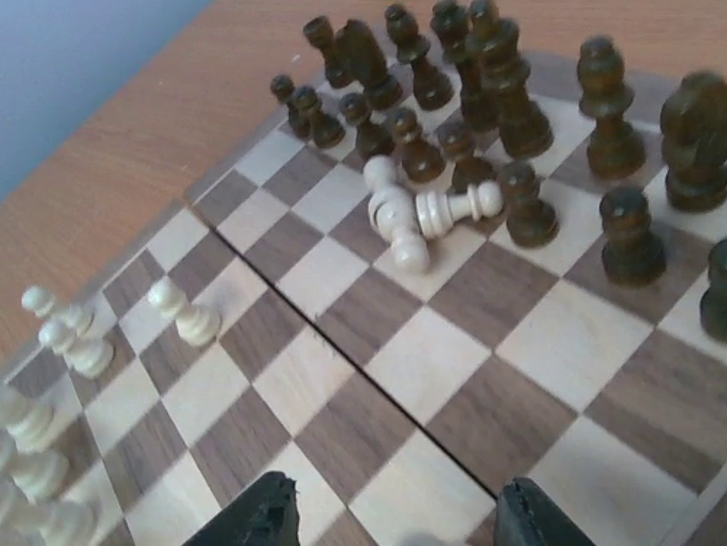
What direction, left or right, puts the gripper in line with the board at pixel (687, 446)?
Answer: right
What direction, left or right, puts the gripper in line with the pale pawn at pixel (196, 321)?
Answer: left
Is the board at pixel (687, 446) still farther away than 4cm along the line the tool tip is pointing?
Answer: no
Advance the TCP 20cm along its approach direction: would it remain short of the pale pawn at pixel (196, 321)?
Answer: no
